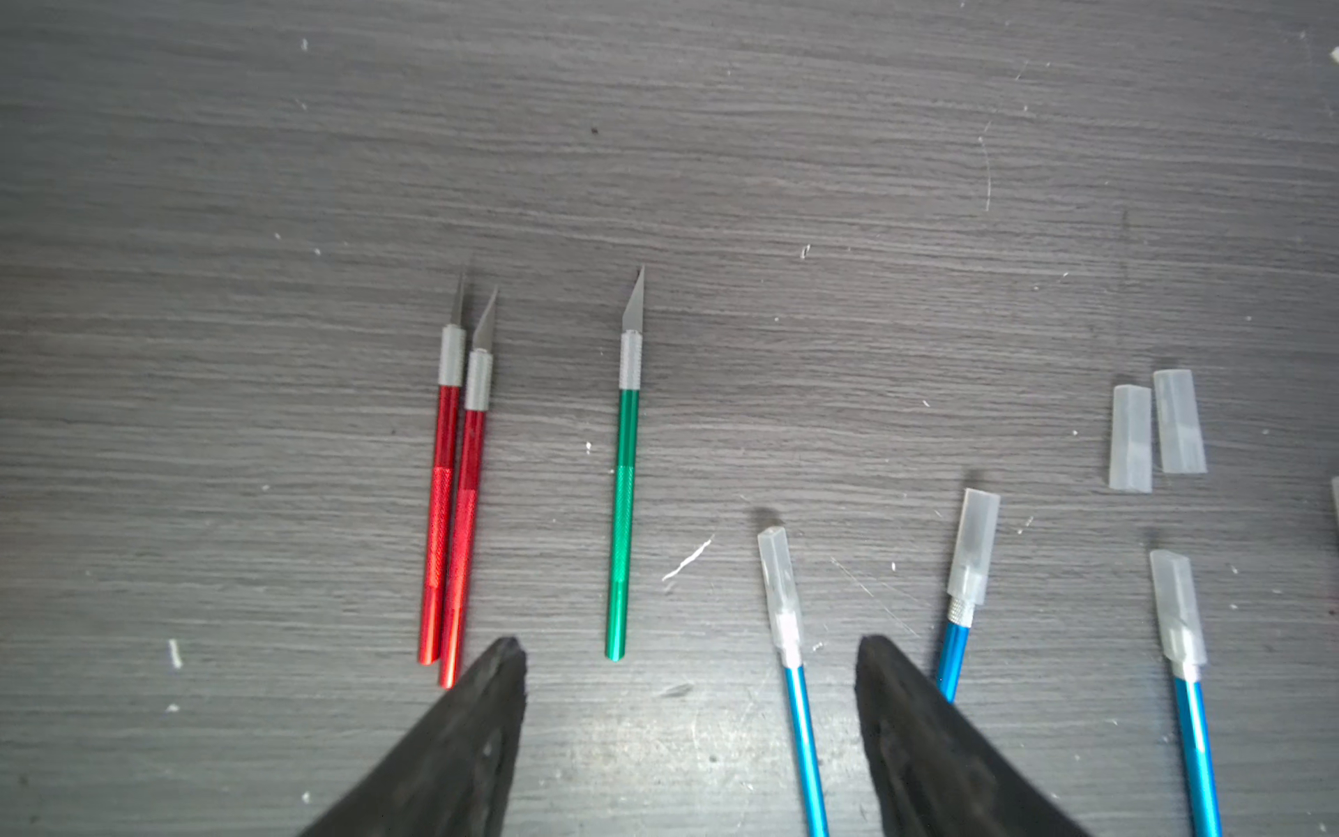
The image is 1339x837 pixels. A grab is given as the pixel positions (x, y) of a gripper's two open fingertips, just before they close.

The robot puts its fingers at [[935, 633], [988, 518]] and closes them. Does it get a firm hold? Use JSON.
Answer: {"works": false, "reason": "too_narrow"}

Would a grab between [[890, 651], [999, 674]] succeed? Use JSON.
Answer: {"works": true}

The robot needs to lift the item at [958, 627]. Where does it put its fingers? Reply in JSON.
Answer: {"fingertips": [[921, 579], [997, 596]]}

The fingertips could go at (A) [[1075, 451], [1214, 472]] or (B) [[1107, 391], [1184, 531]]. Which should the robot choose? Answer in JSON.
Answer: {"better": "A", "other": "slips"}

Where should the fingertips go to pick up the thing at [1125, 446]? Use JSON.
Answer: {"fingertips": [[1088, 425], [1204, 433]]}

